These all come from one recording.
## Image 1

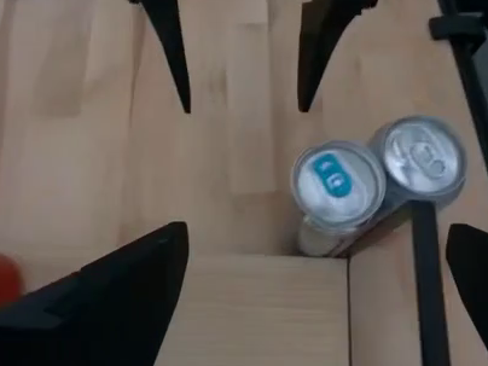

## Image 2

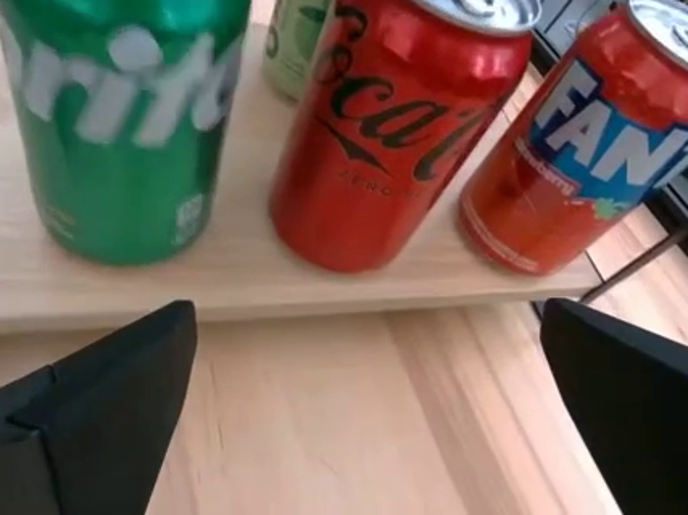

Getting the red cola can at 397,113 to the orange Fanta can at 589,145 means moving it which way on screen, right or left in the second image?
Right
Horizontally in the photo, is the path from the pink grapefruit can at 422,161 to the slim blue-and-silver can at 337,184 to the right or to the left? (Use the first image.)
Left
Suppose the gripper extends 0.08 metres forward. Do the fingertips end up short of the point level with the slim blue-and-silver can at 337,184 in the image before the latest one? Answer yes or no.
Yes
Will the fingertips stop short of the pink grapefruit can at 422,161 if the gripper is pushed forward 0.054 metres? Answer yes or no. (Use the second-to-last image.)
Yes
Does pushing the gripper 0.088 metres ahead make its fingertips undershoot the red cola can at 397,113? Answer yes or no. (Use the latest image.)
No
